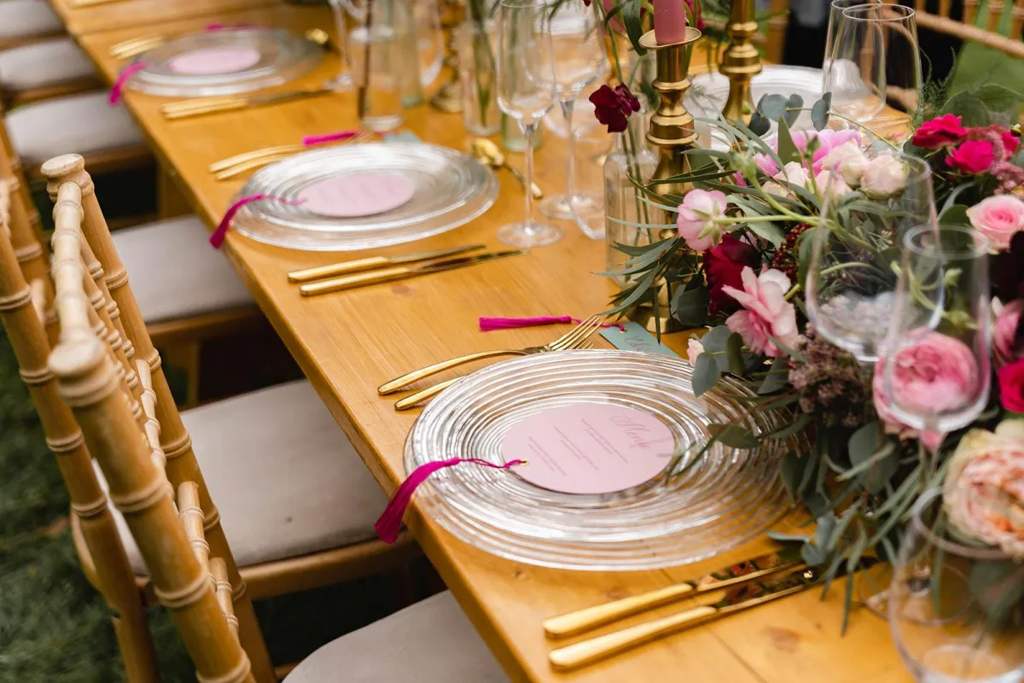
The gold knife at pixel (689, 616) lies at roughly four feet from the camera.
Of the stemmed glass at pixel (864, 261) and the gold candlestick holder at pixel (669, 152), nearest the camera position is the stemmed glass.
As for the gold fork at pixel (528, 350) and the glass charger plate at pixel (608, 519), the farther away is the gold fork.
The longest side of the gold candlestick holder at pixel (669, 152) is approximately one foot.
